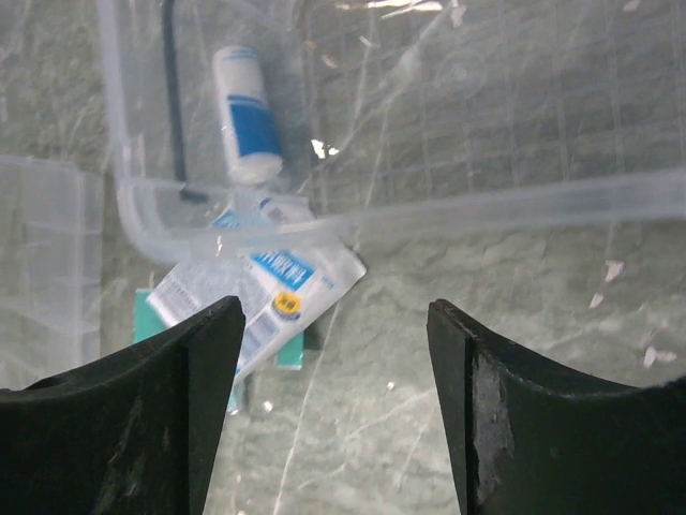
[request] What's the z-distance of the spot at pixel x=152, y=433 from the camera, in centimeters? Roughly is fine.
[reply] 8
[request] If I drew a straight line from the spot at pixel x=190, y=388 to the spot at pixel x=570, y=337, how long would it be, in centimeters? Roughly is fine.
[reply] 18
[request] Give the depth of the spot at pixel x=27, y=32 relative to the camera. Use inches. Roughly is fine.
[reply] 16
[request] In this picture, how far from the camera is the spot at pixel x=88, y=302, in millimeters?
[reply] 392
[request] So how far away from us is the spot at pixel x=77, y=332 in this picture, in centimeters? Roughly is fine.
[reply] 40
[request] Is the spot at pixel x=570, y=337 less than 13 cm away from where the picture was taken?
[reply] No
